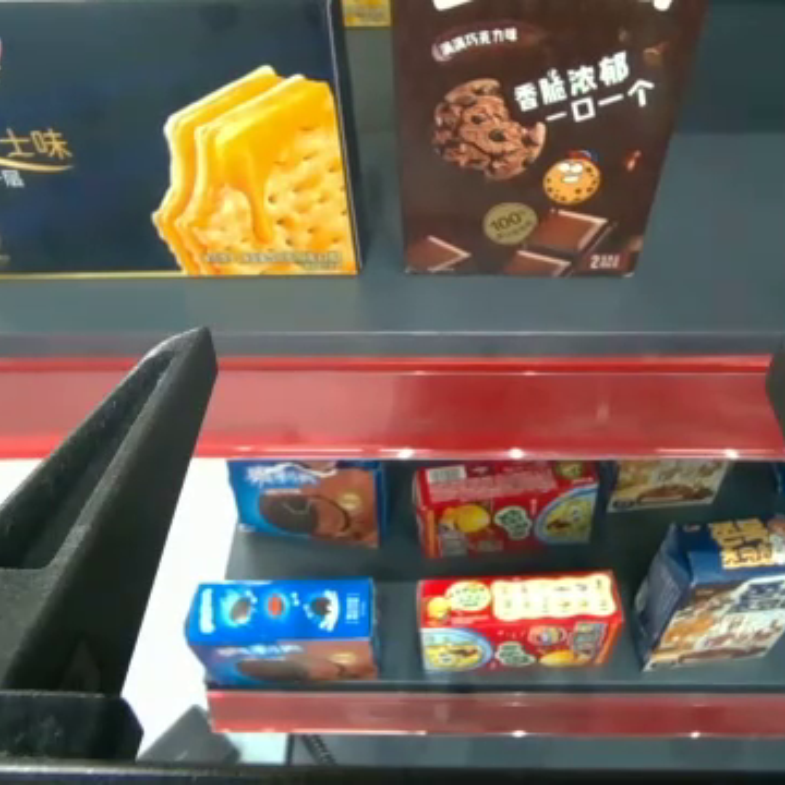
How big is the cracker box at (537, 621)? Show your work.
Physical size ≈ 15.0 cm
Endpoints: (421, 627), (619, 618)
Apparent size = √((619 − 421)² + (627 − 618)²) = 198 px
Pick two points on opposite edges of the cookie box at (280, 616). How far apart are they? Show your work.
Physical size ≈ 8.3 cm
Endpoints: (279, 580), (282, 683)
Apparent size = √((282 − 279)² + (683 − 580)²) = 103 px
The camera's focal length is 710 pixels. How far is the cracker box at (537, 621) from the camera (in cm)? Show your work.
Distance = focal length × physical size / apparent size = 710 × 15.0 / 198 = 53.8 cm
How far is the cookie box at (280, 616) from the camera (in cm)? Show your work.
Distance = focal length × physical size / apparent size = 710 × 8.3 / 103 = 57.2 cm
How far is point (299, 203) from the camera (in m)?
0.268
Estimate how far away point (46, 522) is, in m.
0.087
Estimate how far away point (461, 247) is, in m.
0.281
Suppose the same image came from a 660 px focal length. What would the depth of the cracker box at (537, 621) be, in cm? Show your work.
Distance = focal length × physical size / apparent size = 660 × 15.0 / 198 = 50.0 cm
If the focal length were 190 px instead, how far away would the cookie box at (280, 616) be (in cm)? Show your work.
Distance = focal length × physical size / apparent size = 190 × 8.3 / 103 = 15.3 cm
